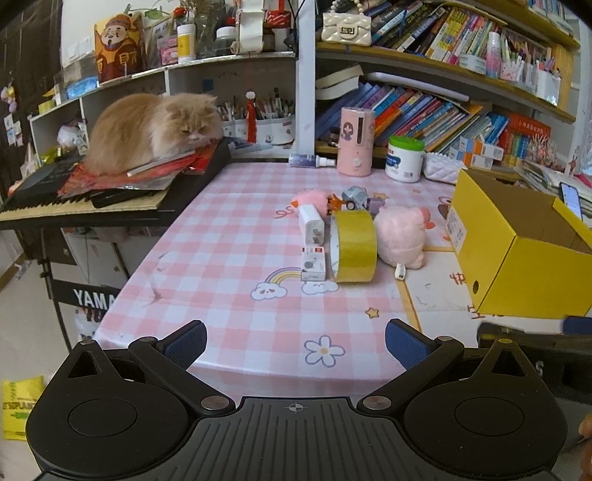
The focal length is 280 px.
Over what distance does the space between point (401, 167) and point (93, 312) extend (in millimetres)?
1217

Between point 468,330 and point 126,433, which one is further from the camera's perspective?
point 468,330

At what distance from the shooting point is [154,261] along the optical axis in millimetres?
371

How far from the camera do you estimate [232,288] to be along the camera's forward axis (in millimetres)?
333

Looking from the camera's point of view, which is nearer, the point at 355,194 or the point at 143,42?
the point at 355,194

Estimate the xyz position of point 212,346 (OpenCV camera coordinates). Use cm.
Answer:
(-8.6, 9.2, 26.3)

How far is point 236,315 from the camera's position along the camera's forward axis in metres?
0.30

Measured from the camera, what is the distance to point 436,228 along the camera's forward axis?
1.492ft

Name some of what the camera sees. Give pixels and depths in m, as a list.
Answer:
- pink canister (356, 143): 0.587 m
- bench (229, 259): 0.377 m
- grey toy car (354, 196): 0.434 m
- green-lidded tub (405, 159): 0.588 m
- cat (155, 131): 0.531 m

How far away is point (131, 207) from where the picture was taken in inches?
19.39

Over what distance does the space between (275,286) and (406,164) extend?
45.8 centimetres

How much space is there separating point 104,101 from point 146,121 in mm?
492

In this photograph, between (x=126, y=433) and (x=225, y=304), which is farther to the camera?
(x=225, y=304)

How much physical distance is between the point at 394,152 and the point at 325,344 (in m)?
0.51

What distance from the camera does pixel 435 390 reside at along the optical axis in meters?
0.06

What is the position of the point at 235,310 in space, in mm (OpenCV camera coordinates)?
(-70, 61, 304)

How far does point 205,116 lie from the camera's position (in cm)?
53.5

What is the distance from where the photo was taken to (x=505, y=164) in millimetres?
723
